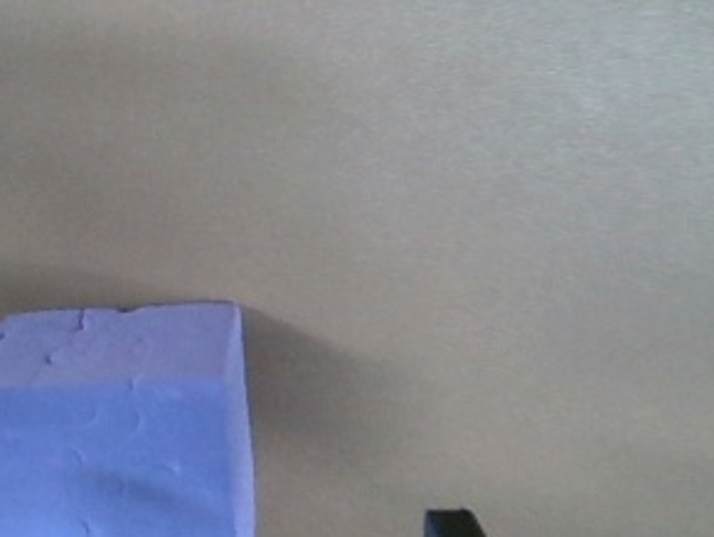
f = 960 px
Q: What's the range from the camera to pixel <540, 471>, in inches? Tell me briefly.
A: Pixel <540, 471> has a depth from the camera of 10.3 inches.
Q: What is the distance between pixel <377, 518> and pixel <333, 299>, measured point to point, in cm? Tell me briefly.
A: The distance of pixel <377, 518> from pixel <333, 299> is about 6.1 centimeters.
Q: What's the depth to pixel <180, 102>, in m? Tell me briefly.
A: From the lens, pixel <180, 102> is about 0.231 meters away.
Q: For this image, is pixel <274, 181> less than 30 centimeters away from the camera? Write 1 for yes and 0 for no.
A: 1
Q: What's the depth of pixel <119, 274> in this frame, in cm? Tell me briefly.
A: From where the picture was taken, pixel <119, 274> is about 23.9 centimeters away.
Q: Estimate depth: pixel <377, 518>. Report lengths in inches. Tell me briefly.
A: The distance between the lens and pixel <377, 518> is 10.3 inches.
